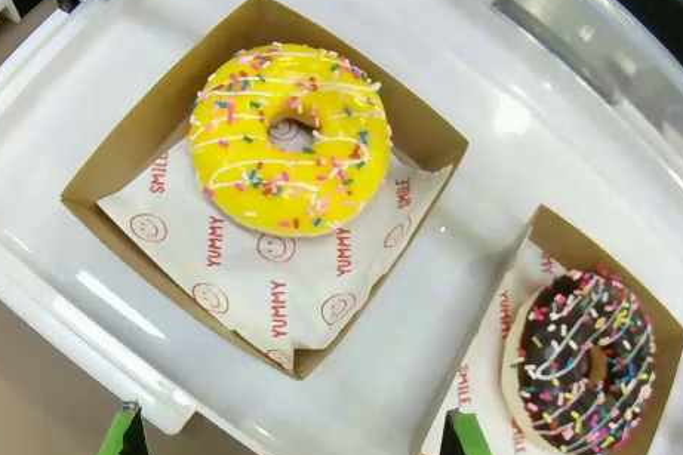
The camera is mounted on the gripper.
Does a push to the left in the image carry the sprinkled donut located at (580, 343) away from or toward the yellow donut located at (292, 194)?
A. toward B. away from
A.

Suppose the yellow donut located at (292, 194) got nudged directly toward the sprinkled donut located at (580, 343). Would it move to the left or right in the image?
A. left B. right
B.

